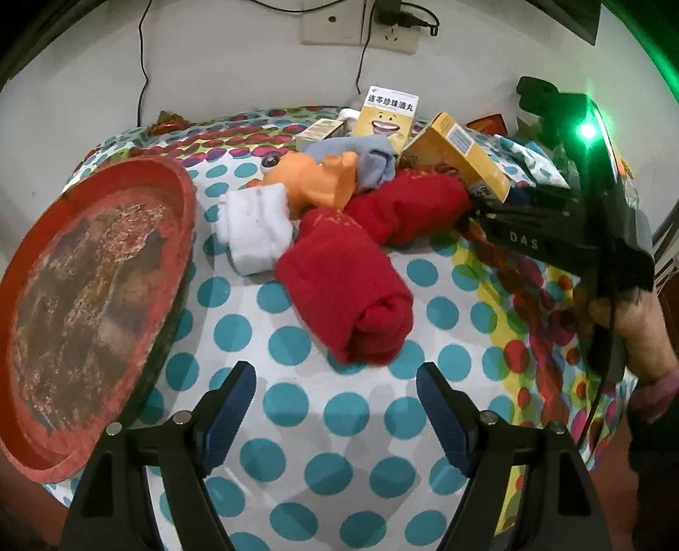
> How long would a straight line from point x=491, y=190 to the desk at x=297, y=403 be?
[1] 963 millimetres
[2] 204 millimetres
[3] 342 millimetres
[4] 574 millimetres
[2] 204 millimetres
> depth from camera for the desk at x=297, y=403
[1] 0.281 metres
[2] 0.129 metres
[2] 0.129 metres
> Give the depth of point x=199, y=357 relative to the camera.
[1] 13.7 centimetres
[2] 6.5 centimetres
[1] 13.7 centimetres
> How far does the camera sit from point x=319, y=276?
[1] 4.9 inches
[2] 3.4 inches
[1] 4.9 inches
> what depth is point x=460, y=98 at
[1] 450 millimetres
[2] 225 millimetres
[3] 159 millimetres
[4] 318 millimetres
[4] 318 millimetres
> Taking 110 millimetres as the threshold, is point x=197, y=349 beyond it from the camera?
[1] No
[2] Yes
[2] Yes
